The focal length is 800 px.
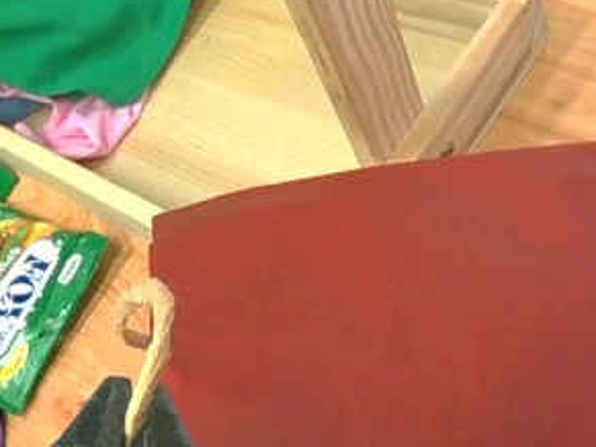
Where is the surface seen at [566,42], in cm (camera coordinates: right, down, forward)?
(16.3, -11.1, 53.7)

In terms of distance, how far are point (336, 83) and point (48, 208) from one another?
0.302 metres

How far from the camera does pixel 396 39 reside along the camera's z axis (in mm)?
431

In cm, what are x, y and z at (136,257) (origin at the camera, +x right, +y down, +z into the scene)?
(-11.6, 2.4, 56.1)

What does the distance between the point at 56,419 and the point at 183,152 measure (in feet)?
0.703

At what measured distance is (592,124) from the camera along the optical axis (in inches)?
19.72

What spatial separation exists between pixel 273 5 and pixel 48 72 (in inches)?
7.18

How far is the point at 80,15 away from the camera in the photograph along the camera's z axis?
24.11 inches

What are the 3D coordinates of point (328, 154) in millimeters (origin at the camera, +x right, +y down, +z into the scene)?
(19, -45, 546)

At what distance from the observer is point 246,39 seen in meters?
0.628

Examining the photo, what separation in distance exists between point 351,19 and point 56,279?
0.282 meters

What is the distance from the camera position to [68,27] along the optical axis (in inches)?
23.94

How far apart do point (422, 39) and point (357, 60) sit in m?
0.173

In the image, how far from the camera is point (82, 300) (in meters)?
0.557

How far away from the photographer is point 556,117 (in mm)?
511

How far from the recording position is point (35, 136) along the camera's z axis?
2.053 feet

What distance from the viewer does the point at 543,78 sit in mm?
528
